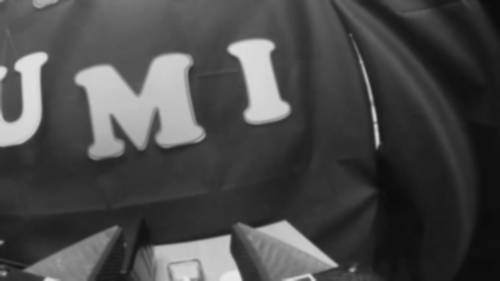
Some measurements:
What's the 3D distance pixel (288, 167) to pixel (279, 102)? That's roughly 23.0 cm.
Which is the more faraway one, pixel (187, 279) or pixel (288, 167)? Pixel (288, 167), it's more distant.
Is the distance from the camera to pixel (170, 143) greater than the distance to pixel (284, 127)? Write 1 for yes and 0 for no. 0
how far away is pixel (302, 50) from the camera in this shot About 72.2 cm.
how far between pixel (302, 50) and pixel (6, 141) ~102.2 cm
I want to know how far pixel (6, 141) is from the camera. 38.3 cm or so.
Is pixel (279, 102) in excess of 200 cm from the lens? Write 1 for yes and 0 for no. 0
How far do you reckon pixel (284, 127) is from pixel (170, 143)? About 35.2 cm.
